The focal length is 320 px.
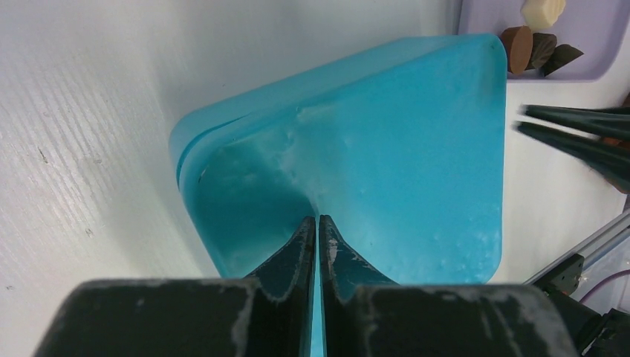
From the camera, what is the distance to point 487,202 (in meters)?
0.212

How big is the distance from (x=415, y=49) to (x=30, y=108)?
0.608 feet

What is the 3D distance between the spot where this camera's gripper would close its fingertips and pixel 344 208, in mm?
16

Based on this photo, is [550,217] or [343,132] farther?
[550,217]

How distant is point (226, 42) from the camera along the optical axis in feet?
0.548

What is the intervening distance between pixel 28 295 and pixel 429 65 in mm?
233

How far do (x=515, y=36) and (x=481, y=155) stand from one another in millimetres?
112

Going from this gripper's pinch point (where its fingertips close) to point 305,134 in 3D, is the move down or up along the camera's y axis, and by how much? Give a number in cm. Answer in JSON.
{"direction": "up", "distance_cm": 3.7}

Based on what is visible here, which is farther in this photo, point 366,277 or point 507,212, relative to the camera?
point 507,212

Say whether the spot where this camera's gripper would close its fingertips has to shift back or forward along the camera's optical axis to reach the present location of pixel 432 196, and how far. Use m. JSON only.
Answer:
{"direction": "forward", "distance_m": 0.035}

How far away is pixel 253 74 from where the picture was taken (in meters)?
0.179

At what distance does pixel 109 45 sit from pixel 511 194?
1.193 ft

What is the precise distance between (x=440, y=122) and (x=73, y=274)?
0.696ft

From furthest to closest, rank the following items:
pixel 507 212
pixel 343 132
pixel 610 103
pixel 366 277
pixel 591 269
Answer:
pixel 591 269 → pixel 610 103 → pixel 507 212 → pixel 343 132 → pixel 366 277

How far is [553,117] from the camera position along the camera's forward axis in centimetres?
13.5

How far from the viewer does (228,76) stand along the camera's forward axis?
0.173m

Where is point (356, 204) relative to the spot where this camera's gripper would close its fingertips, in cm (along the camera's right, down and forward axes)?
(2.0, -0.6, 1.0)

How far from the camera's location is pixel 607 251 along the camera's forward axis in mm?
518

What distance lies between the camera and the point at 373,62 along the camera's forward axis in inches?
6.60

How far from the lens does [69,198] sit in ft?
0.520

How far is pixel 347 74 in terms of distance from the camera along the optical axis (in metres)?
0.156

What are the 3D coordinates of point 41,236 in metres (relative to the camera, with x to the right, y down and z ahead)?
(-0.139, 0.028, 0.158)

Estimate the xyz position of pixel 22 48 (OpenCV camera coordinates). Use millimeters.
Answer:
(-125, -55, 133)

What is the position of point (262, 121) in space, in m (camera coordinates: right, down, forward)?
(-0.022, -0.023, 0.125)

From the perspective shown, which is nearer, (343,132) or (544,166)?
(343,132)

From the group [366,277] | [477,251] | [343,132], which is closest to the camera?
[366,277]
